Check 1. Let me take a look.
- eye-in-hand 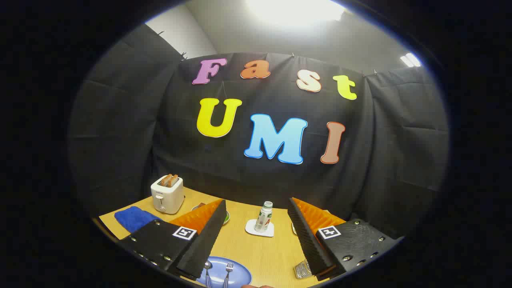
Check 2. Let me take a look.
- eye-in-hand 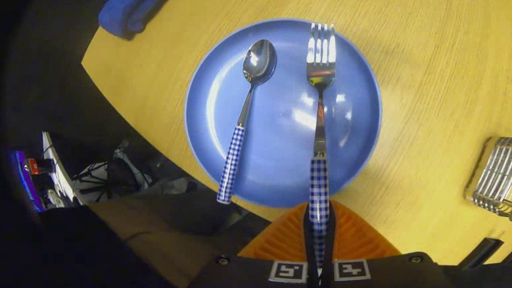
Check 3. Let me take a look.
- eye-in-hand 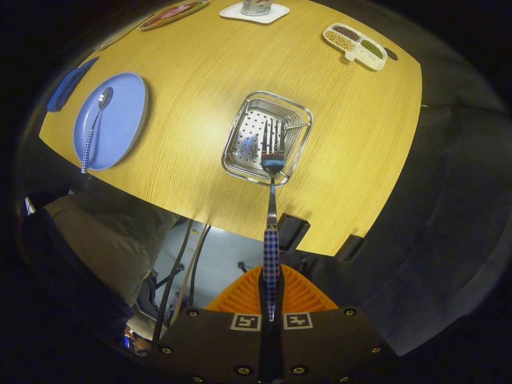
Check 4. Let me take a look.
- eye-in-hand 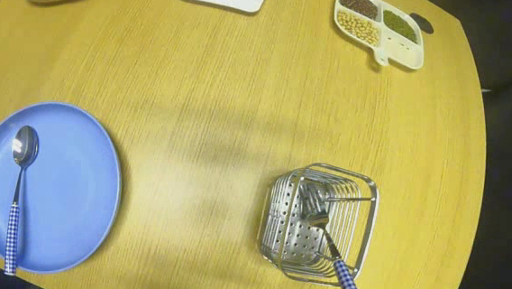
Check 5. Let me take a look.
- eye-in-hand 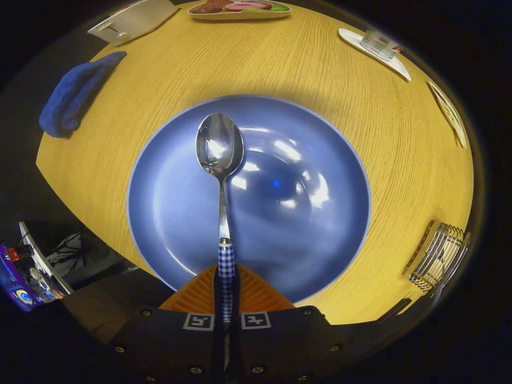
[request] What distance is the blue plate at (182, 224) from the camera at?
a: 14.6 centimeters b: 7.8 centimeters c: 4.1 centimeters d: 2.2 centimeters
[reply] a
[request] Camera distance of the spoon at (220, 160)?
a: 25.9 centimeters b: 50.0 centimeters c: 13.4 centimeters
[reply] c
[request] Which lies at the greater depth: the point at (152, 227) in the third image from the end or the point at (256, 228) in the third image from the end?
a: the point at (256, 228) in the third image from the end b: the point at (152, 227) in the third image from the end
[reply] b
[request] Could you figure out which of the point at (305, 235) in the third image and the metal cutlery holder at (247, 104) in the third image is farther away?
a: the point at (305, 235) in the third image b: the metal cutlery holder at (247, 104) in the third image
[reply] a
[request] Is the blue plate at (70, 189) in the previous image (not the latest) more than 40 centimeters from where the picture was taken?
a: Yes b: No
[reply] b
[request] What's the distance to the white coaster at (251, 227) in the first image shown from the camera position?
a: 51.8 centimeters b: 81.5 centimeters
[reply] a
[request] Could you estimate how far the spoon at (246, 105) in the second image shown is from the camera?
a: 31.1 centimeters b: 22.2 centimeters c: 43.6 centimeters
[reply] b
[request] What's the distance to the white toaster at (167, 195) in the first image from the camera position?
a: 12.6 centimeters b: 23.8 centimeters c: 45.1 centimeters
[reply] c
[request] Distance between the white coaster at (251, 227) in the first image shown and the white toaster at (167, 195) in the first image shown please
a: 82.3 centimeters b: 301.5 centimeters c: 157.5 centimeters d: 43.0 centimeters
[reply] d
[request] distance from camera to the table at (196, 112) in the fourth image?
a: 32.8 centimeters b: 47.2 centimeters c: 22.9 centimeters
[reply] a
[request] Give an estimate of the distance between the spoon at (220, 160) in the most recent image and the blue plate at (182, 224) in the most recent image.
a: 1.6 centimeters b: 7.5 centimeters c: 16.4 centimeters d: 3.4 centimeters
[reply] b
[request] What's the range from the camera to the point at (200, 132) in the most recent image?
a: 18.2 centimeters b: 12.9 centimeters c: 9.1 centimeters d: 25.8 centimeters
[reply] b
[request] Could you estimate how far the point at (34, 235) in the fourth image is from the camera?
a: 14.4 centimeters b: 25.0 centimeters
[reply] b
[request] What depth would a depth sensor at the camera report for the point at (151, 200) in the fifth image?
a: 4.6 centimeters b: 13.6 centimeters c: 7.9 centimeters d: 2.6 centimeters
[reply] b
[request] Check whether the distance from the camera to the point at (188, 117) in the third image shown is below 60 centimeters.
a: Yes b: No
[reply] a
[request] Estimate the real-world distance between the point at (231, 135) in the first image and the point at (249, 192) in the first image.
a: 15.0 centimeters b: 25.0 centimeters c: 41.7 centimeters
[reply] c
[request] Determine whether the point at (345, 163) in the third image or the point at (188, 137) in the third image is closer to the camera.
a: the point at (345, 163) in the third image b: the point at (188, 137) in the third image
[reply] b
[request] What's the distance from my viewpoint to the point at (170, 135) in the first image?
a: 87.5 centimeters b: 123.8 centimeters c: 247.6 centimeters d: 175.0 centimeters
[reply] a
